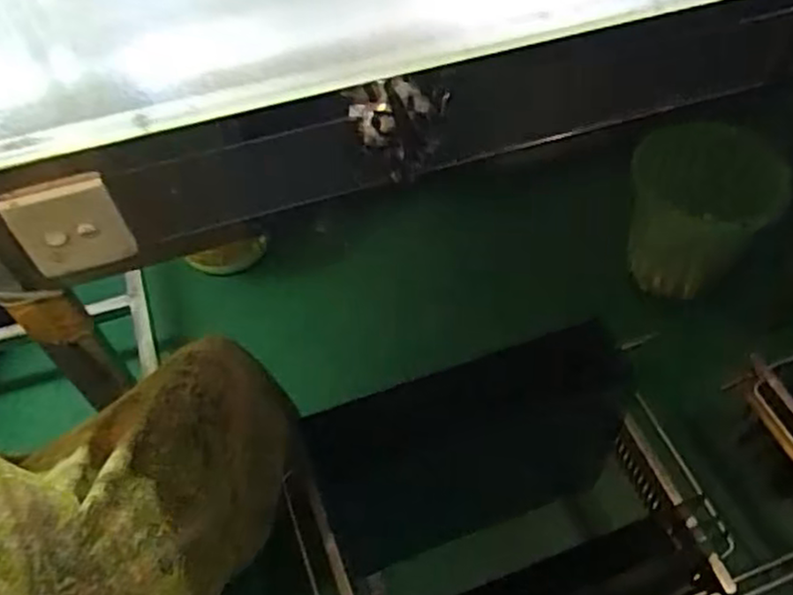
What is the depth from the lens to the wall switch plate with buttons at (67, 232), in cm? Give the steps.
Edges: (18, 242), (119, 210)
True size parallel to the image plane ≈ 9.3 cm
Apparent size = √((119 − 18)² + (242 − 210)²) = 106 px
Focal length ≈ 710 px
Distance from the camera = focal length × true size / apparent size = 710 × 9.3 / 106 = 62.3 cm
